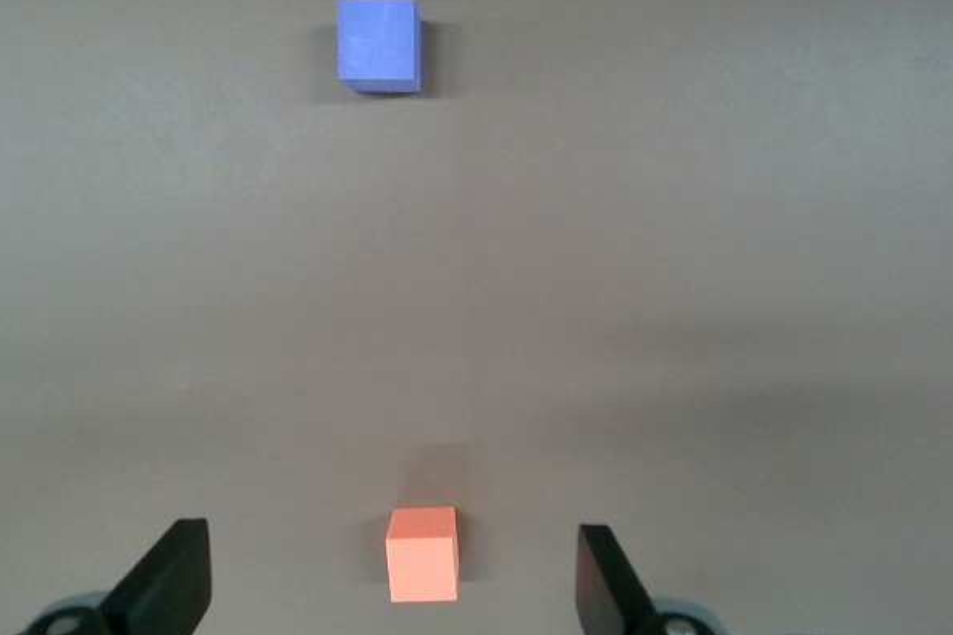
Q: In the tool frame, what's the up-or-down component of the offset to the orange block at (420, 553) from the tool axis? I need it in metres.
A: down: 0.207
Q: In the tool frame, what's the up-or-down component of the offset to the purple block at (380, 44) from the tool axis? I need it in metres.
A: up: 0.225
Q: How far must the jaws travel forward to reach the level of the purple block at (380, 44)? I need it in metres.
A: 0.346
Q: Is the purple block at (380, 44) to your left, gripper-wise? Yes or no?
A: Yes
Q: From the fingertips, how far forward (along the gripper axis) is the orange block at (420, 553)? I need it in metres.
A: 0.378
